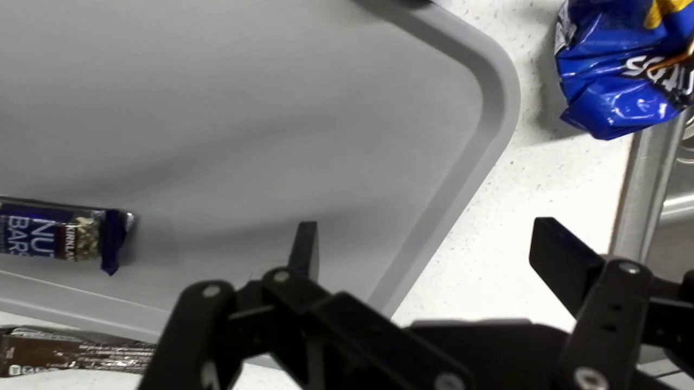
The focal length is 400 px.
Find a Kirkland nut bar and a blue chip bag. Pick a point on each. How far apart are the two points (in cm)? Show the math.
Kirkland nut bar: at (63, 232), depth ≈ 25.4 cm
Blue chip bag: at (622, 38), depth ≈ 22.7 cm
Gap across the image ≈ 35.9 cm
Depth gap = 25.4 − 22.7 = 2.7 cm
Straight-line distance = √(gap across the image² + depth gap²) = √(35.9² + 2.7²) = 36.0 cm
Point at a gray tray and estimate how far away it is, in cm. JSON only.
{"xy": [239, 117], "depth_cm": 25.9}
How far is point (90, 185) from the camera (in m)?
0.262
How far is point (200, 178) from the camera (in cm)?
27.2
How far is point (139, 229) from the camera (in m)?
0.281
